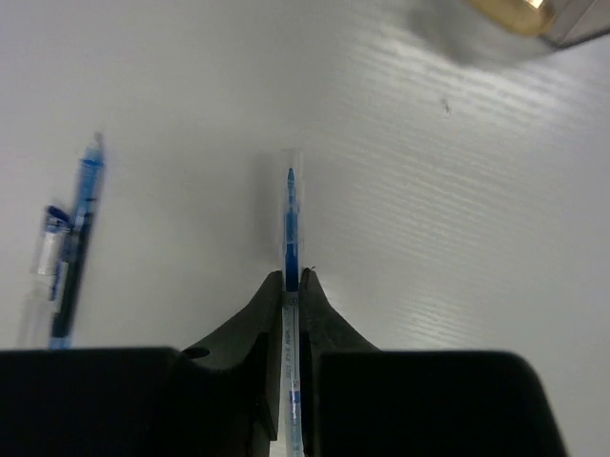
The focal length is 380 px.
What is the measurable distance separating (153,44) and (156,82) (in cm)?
1.6

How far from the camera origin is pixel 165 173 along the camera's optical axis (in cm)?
17.6

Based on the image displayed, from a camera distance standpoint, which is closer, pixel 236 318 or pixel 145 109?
pixel 236 318

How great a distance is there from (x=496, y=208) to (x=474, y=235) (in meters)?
0.01

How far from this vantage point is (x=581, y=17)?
0.14 m

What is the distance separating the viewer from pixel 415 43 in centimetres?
15.4

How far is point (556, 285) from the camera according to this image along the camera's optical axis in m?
0.17

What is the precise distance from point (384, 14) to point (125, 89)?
0.384 ft

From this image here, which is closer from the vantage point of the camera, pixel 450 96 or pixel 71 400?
pixel 71 400

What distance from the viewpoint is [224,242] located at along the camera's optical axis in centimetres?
18.3

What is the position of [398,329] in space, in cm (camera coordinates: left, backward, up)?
(-4.6, -18.6, -4.9)

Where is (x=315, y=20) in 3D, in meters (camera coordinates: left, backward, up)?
(-0.003, -0.155, 0.087)

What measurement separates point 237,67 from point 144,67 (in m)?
0.04

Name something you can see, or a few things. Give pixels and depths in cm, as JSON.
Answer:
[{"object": "blue pen", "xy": [291, 214], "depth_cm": 17.6}, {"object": "worktop", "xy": [429, 190], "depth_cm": 16.8}]

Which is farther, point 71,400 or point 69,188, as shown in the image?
point 69,188

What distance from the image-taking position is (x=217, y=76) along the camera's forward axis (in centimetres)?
16.4

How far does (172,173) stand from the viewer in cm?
17.6

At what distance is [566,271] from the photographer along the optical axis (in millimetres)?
172
